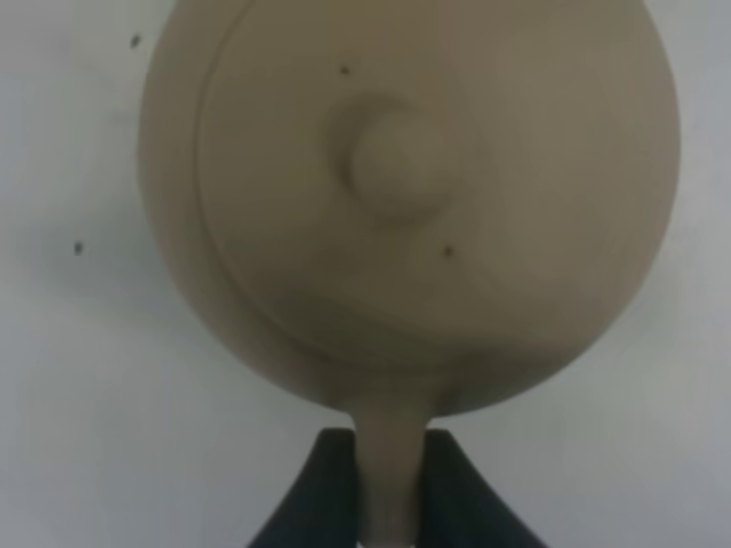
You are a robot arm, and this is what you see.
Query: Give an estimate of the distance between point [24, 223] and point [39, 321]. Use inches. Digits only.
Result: 1.2
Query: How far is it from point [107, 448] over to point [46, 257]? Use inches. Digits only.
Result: 2.5
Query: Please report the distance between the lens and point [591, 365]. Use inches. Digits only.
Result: 7.3
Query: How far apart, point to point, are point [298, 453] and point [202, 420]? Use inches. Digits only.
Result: 1.2
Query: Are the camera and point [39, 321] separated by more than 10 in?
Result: no
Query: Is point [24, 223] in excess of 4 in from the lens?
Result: yes
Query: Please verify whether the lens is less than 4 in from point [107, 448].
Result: no
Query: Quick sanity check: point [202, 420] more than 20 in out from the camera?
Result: no
